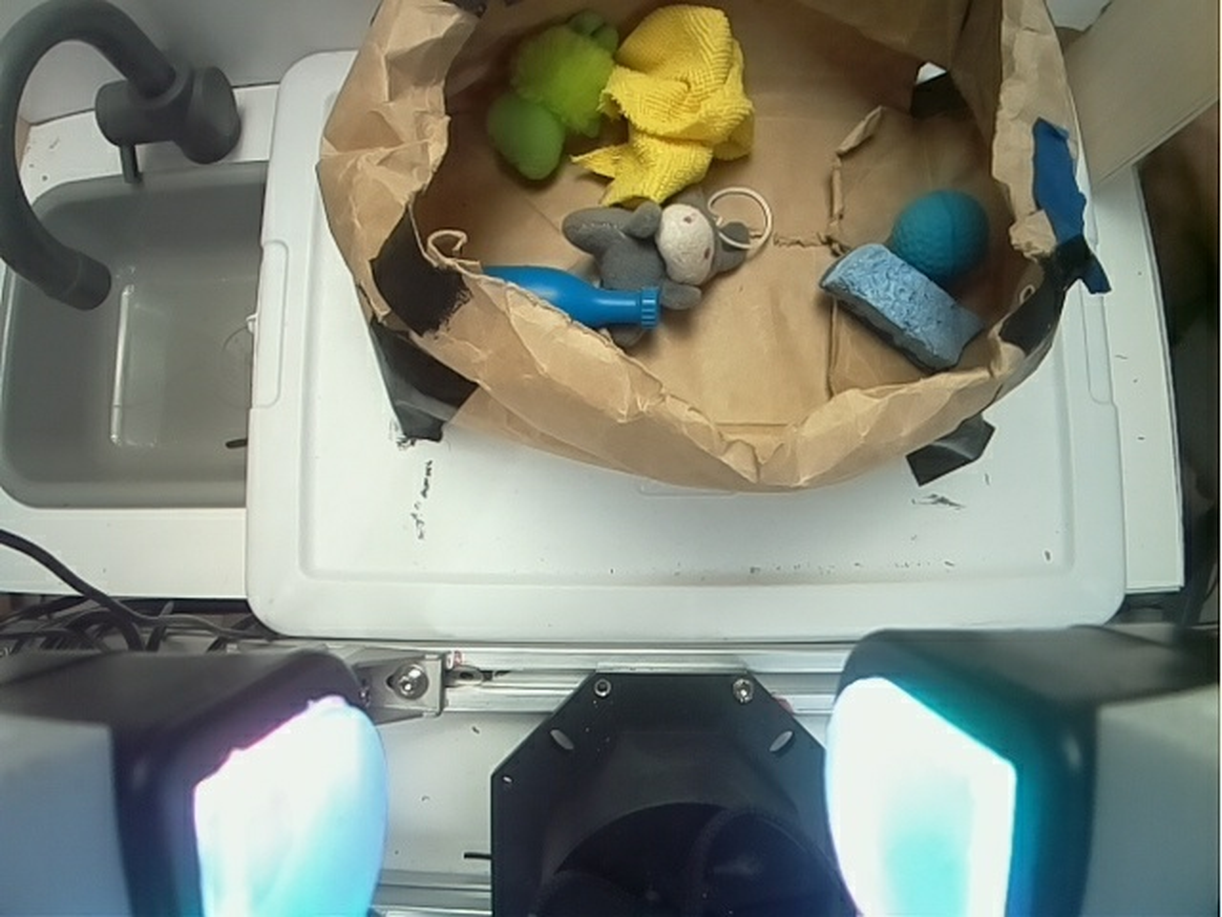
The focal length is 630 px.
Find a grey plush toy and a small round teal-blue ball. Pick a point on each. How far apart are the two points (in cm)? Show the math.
Grey plush toy: pixel (673, 249), depth ~ 24.9 cm
Small round teal-blue ball: pixel (940, 234), depth ~ 26.0 cm
Gap across the image ~ 11.7 cm
Depth gap = 26.0 - 24.9 = 1.1 cm
Straight-line distance = sqrt(gap across the image**2 + depth gap**2) = sqrt(11.7**2 + 1.1**2) = 11.8 cm
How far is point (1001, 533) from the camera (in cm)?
27.7
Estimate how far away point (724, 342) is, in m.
0.285
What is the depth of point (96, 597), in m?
0.308
